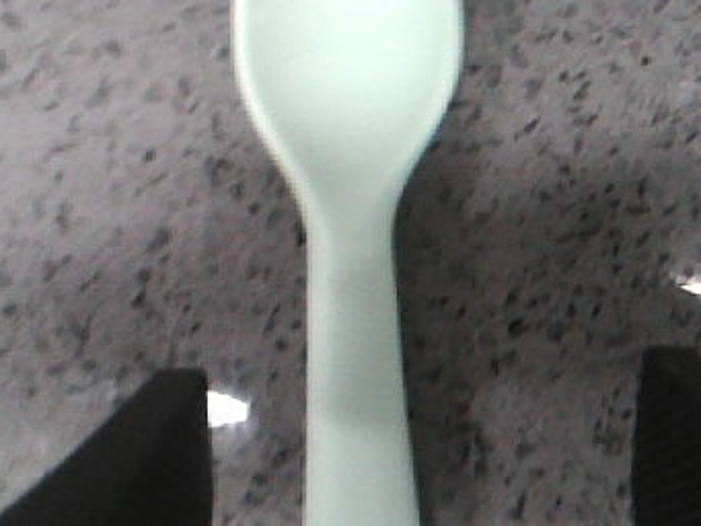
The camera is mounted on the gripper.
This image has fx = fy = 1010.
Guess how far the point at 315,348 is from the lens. ~15.3 centimetres
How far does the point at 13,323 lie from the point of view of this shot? ~16.8 centimetres
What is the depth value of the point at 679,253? ~15.4 centimetres
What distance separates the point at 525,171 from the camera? ~15.5 centimetres
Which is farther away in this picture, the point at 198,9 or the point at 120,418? the point at 198,9
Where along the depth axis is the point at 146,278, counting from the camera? ~16.4 centimetres
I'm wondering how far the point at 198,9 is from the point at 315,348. ~5.5 centimetres
